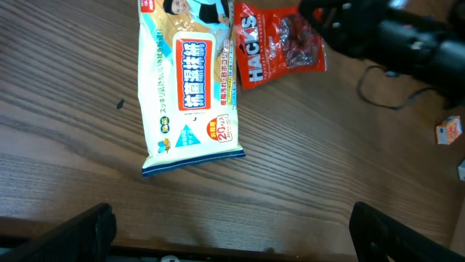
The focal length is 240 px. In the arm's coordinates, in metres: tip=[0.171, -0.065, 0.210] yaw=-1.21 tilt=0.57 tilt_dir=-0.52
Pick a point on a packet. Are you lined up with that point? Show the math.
Packet: at (187, 97)
Going straight down, the gripper lands at: (154, 143)
Error right in the image ≈ 0.039 m
Error up in the image ≈ 0.055 m
Image right, in the arm's axes = (cos(yaw), sin(yaw)) = (cos(-1.21), sin(-1.21)) = (0.353, -0.936)
Image up, in the arm's axes = (-sin(yaw), cos(yaw)) = (0.936, 0.353)
Move = error right × image right + error up × image up = 0.039 × (0.353, -0.936) + 0.055 × (0.936, 0.353) = (0.065, -0.017) m
Goal = tip + move = (0.171, -0.065) + (0.065, -0.017) = (0.236, -0.082) m
Distance to move = √(0.065² + (-0.017)²) = 0.067 m
Lined up (within 0.02 m)? 0.067 ≥ 0.02, so no
